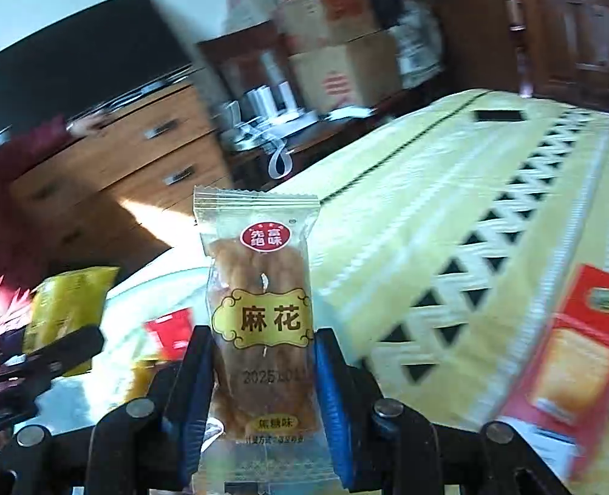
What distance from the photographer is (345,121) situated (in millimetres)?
1519

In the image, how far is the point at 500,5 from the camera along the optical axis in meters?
1.63

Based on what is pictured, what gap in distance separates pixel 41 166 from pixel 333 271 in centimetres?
91.7

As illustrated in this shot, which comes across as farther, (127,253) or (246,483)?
(127,253)

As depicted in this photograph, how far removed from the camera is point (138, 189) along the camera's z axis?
110.9 cm

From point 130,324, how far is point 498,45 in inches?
93.92

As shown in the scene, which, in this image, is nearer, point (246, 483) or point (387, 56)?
point (246, 483)

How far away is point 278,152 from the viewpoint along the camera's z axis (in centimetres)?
137.5

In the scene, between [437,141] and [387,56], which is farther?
[387,56]

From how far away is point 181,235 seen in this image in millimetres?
1261

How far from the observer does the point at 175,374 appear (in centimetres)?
9.2

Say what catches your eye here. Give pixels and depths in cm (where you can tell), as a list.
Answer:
- twisted-dough snack pack (261,318): 11.5 cm
- red biscuit box (580,349)
- yellow bedspread (537,216): 54.7 cm
- dresser (138,167): 108.7 cm

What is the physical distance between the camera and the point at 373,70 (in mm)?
1546

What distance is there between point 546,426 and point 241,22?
1825 mm

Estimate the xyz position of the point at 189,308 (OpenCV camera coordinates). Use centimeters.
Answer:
(-14.5, 7.8, 45.2)

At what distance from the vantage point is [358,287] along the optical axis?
0.53 metres

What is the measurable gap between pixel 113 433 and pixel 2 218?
0.91 metres

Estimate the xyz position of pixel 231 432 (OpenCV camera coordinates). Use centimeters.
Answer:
(-2.2, 5.8, 10.4)
